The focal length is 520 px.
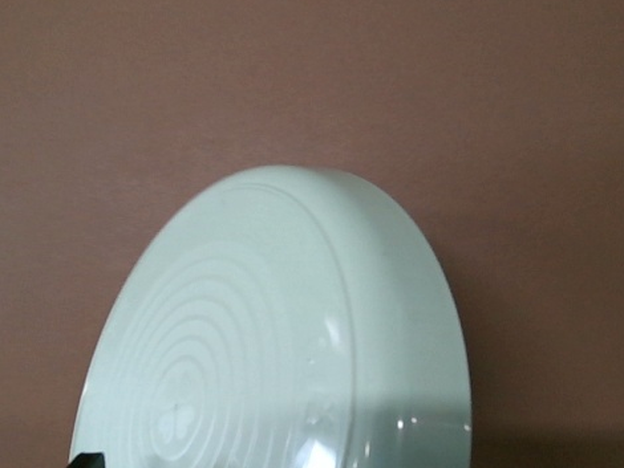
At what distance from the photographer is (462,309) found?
0.722 ft

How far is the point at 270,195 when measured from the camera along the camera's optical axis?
15.2 cm

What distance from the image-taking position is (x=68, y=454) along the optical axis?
0.236 meters

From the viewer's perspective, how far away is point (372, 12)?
24.5cm

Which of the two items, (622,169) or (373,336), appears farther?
(622,169)

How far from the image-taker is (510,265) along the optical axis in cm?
21.9

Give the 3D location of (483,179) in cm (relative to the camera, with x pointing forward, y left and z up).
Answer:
(22.6, -7.3, 2.3)

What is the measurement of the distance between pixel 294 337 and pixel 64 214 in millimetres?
178

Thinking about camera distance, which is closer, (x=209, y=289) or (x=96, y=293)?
(x=209, y=289)

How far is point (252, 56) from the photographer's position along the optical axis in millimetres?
250

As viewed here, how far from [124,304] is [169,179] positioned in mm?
72

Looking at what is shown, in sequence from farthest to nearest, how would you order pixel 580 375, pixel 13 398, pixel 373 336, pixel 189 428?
pixel 13 398, pixel 580 375, pixel 189 428, pixel 373 336

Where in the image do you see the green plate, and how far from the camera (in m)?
[272,386], 0.125 m

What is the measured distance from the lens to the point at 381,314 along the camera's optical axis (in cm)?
11.3

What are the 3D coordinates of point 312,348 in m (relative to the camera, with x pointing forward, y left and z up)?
(0.120, 0.000, -0.027)

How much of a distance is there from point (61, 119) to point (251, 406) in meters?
0.200

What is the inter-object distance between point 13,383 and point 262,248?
0.594 ft

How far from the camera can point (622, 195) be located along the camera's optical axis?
0.708 feet
